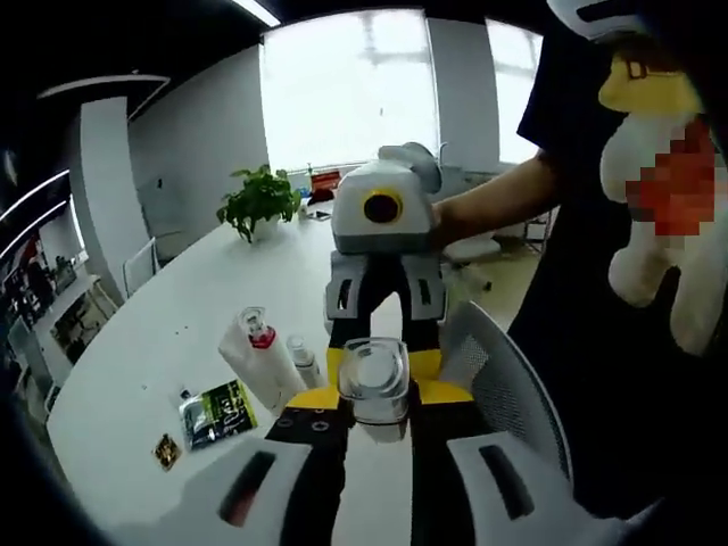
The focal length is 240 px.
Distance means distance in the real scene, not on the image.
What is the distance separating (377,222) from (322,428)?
13.3 centimetres

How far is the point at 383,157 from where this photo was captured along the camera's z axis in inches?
7.12

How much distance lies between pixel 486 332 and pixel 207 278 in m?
0.92

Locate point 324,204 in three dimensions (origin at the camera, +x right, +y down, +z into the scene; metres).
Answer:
(-0.289, -0.442, 1.496)

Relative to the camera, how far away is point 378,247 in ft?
0.61

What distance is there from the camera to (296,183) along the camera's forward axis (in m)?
2.31

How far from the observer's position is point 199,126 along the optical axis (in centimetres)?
191.4

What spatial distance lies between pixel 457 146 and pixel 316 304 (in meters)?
2.21

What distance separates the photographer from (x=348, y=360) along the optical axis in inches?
3.77

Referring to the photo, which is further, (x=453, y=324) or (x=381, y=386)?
(x=453, y=324)

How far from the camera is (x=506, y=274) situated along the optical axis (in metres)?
2.00

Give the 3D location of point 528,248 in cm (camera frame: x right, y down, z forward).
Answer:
(187.8, -28.5, 239.7)

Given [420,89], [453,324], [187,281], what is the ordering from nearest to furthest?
[453,324] < [187,281] < [420,89]

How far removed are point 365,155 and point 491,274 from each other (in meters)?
1.69

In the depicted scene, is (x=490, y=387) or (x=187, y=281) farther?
(x=187, y=281)

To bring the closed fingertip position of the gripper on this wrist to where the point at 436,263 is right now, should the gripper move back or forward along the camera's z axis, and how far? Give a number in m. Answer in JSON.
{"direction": "forward", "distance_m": 0.057}

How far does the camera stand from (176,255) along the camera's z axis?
2.69 metres

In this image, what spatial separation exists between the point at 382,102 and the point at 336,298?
8.034 ft

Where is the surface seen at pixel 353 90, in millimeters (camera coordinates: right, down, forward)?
(-162, -1799, 1881)

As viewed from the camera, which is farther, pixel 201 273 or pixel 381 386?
pixel 201 273

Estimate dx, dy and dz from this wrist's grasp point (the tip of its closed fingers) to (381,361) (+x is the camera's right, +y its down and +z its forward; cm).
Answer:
(0.7, -1.5, -3.2)

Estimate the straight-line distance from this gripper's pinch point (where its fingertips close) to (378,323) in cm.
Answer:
39.7

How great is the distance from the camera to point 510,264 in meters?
2.15

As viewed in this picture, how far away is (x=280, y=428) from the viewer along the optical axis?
66mm

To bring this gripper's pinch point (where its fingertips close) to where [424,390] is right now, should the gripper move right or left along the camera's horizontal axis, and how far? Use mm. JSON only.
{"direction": "right", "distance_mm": 26}

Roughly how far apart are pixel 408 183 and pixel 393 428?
14.2 cm

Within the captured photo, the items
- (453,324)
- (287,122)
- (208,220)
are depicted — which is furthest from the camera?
(208,220)
